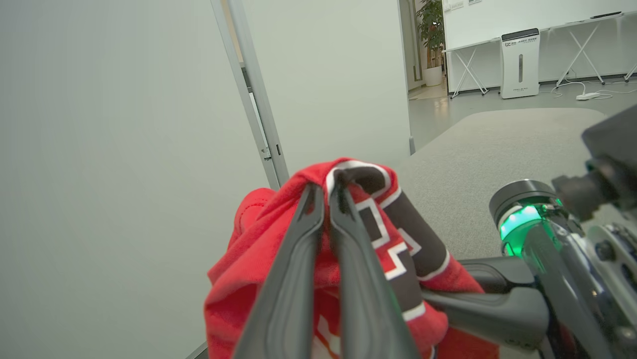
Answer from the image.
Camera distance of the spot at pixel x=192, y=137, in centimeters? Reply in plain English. Seen from the camera, the spot at pixel x=192, y=137 lies at a depth of 59.7 cm.
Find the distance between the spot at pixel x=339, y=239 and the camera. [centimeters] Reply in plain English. The distance from the camera to the spot at pixel x=339, y=239 is 7.7 cm.
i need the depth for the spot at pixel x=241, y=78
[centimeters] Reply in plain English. The range from the camera to the spot at pixel x=241, y=78 is 68.0 cm.
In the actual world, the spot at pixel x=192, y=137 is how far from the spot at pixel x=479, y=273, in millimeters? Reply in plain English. From the spot at pixel x=192, y=137 to the spot at pixel x=479, y=273 it is 631 mm.
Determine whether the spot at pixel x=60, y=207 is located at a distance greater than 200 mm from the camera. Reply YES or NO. YES
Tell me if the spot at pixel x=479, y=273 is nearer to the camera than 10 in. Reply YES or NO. YES
